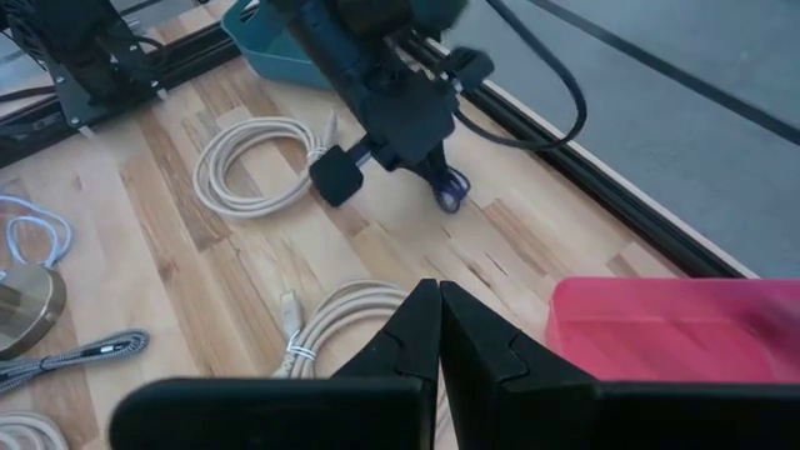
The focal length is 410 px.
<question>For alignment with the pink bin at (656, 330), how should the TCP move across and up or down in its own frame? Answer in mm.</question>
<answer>201 mm right, then 142 mm down</answer>
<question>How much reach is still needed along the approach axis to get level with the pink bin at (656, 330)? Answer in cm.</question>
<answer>~19 cm</answer>
